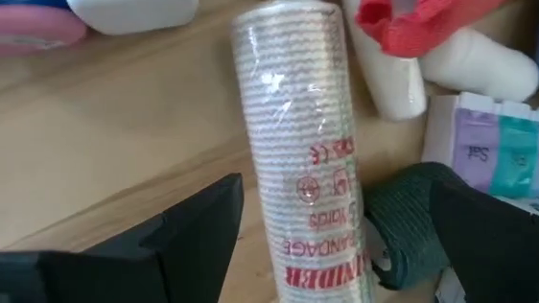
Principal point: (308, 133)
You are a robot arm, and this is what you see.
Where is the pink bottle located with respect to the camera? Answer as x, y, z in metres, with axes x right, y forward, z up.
(-0.083, 0.096, 0.033)
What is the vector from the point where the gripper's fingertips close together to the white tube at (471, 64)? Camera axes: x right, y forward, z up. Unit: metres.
(0.076, 0.053, 0.055)
